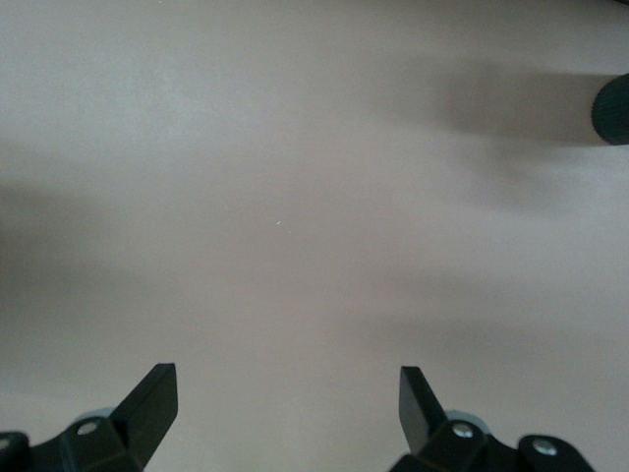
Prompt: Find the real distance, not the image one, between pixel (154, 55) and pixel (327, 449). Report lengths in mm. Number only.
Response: 660

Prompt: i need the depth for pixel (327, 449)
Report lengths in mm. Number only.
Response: 625

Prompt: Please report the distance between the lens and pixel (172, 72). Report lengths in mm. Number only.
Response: 530

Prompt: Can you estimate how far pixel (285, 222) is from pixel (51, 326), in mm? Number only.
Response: 405

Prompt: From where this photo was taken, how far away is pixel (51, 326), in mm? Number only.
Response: 591

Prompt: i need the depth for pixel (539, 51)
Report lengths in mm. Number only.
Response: 523

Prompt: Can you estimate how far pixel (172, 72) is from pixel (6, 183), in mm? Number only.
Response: 298

